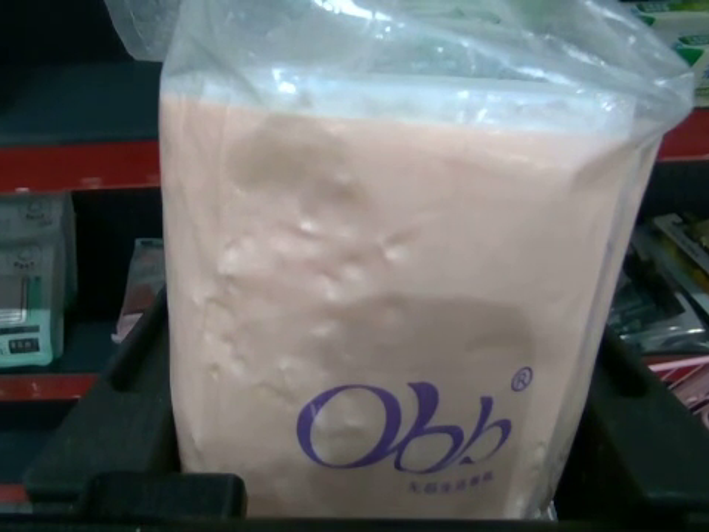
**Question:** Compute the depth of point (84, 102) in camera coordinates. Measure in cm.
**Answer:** 43.0

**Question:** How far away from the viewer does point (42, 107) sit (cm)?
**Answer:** 42.6

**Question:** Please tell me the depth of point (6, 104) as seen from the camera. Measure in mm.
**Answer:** 429

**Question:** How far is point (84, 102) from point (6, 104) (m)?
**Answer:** 0.077

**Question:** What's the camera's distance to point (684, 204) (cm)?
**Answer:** 86.6

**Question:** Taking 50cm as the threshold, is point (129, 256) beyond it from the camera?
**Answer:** yes

